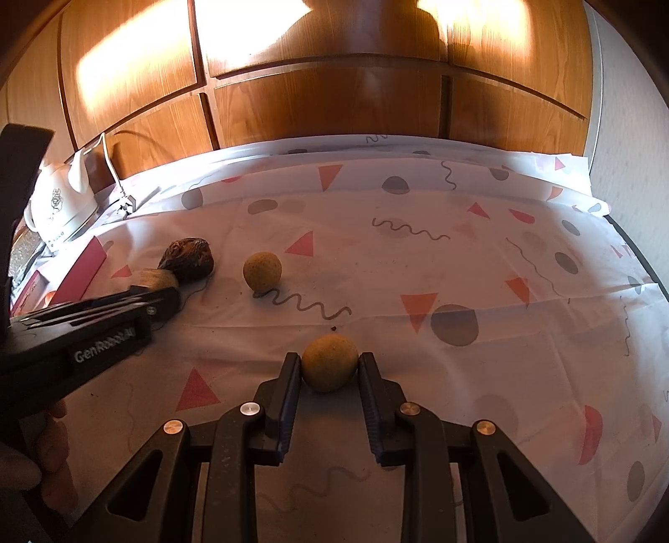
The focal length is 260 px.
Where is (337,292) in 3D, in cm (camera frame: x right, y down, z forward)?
(0.6, 0.1, 16.3)

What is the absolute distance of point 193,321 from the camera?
0.153m

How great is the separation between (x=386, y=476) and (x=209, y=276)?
17.7 centimetres

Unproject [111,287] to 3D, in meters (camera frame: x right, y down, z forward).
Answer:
(-0.206, -0.004, 0.181)

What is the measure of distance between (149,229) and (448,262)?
12.05 inches

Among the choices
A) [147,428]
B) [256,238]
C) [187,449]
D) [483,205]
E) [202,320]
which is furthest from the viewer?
[483,205]

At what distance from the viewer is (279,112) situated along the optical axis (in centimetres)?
33.3

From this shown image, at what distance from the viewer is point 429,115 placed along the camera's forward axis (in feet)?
1.056

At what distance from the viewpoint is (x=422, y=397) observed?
0.110 m

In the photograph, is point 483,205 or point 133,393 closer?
point 133,393

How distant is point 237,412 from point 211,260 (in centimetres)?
13.8

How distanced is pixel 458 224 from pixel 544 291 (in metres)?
0.100

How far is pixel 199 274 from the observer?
176 millimetres

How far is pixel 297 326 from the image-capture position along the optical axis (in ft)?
0.481

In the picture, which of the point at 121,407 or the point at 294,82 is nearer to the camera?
the point at 121,407

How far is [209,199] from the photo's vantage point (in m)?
0.262

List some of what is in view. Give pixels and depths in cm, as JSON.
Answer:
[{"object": "tan round fruit", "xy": [329, 362], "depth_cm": 11.1}]

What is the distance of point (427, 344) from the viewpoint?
0.430ft
